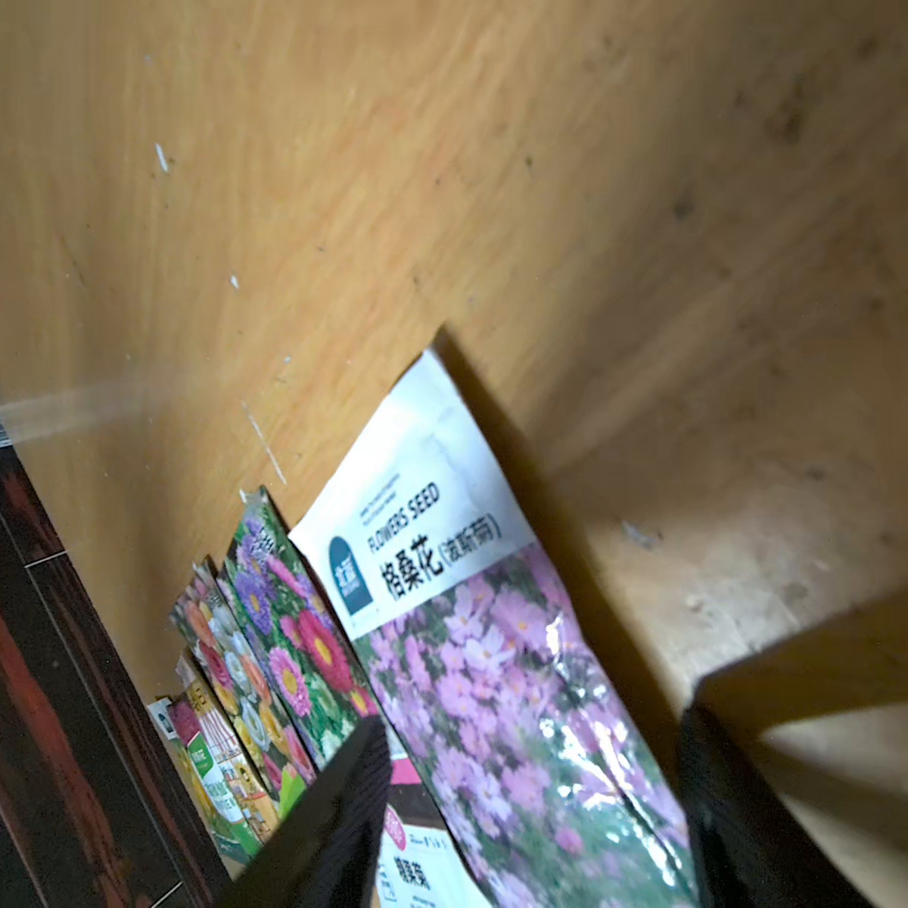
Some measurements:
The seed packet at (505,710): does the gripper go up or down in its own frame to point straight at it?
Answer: Down.
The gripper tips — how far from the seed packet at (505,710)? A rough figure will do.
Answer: 3 centimeters.
